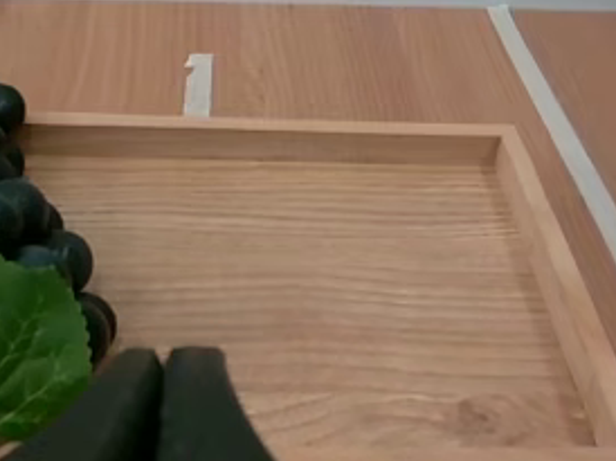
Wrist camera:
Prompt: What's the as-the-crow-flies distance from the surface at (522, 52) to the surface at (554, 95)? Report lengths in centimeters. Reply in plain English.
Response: roughly 4.1 centimetres

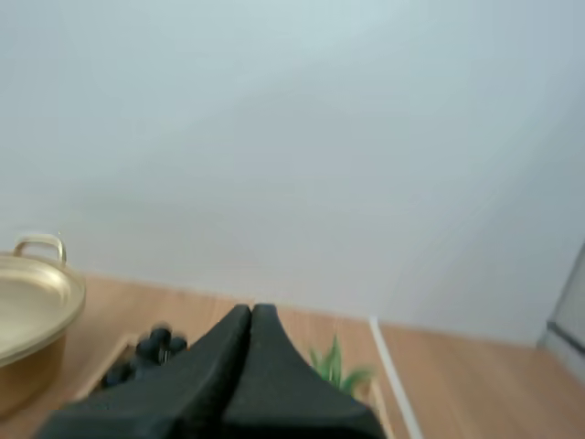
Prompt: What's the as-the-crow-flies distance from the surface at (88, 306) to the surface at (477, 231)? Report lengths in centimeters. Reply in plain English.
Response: roughly 51.2 centimetres

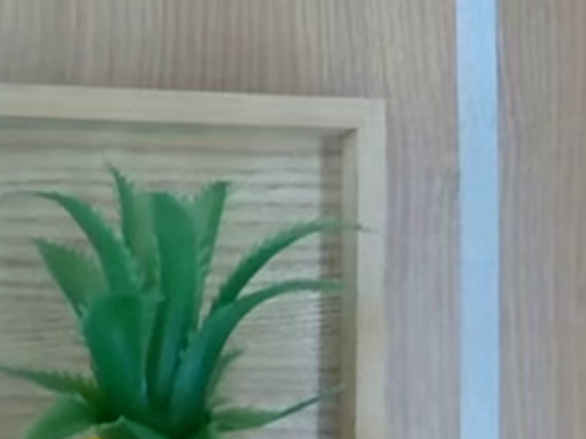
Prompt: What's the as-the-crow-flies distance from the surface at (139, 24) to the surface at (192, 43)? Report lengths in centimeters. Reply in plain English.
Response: roughly 1.5 centimetres

